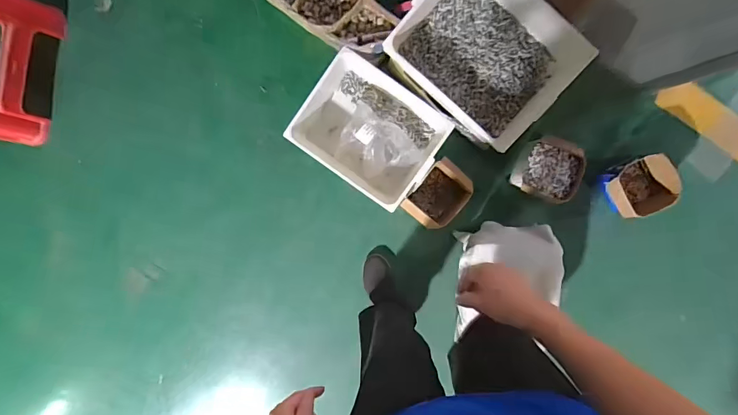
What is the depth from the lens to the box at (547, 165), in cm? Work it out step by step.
Edge pixels: (518, 155), (581, 180)
Physical size across the line of sight ≈ 18.5 cm
Apparent size = √((581 - 518)² + (180 - 155)²) = 68 px
Focal length ≈ 400 px
Distance from the camera = focal length × physical size / apparent size = 400 × 18.5 / 68 = 108.8 cm
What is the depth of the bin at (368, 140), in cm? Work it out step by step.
Edge pixels: (310, 91), (426, 174)
Physical size across the line of sight ≈ 40.0 cm
Apparent size = √((426 - 310)² + (174 - 91)²) = 143 px
Distance from the camera = focal length × physical size / apparent size = 400 × 40.0 / 143 = 111.9 cm
